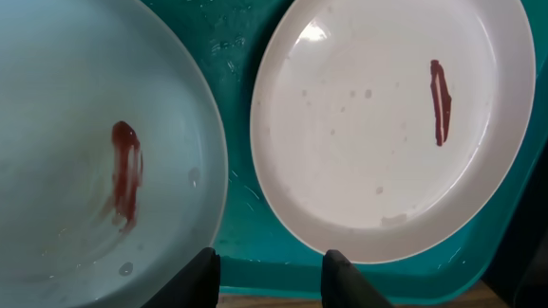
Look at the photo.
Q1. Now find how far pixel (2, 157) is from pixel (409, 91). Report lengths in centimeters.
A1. 22

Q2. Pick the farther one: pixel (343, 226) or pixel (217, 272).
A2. pixel (343, 226)

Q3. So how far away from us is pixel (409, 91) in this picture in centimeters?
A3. 19

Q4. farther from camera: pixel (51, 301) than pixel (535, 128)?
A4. no

